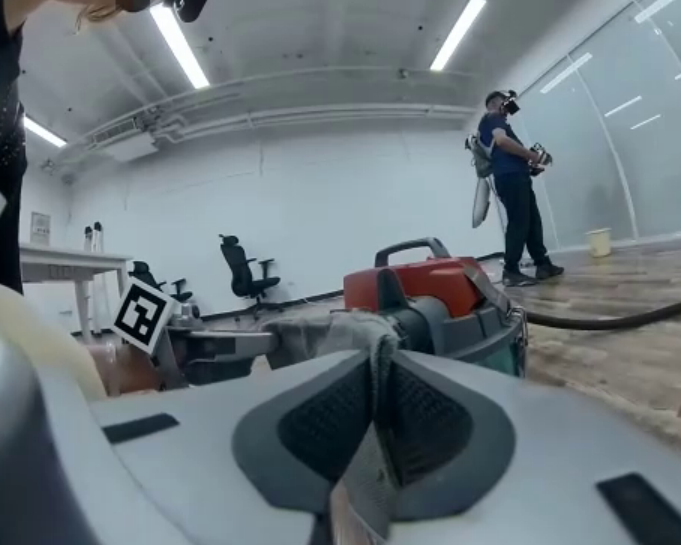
> Is the office chair seen at (245, 269) in excess of 5 ft from the lens?
yes
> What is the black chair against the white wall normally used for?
It is normally used for sitting on, such as when working at a desk.
> Would you say the point at (174, 283) sits under 20 ft away from the camera?
yes
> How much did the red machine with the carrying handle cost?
The photo doesn't show its price, so I can't tell.
> Let me know the depth of the person seen at (515, 191). I need it in feet.
4.5 ft
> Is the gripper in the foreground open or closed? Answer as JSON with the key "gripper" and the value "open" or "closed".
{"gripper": "closed"}
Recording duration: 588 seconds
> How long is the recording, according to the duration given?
The recording is 588 seconds long.
> What is the depth value of the point at (213, 170)? I need it in feet.
11.2 ft
